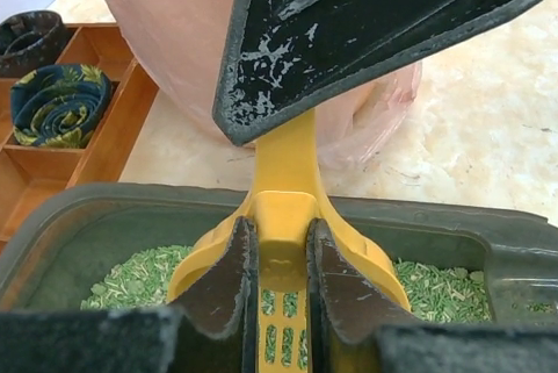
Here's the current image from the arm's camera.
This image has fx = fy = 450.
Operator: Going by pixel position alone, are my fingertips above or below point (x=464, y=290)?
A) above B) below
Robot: A
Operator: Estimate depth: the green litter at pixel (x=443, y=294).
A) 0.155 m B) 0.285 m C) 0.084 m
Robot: B
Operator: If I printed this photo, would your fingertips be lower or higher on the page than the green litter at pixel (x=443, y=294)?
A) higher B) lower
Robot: A
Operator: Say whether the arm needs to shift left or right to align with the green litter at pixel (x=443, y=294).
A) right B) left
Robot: A
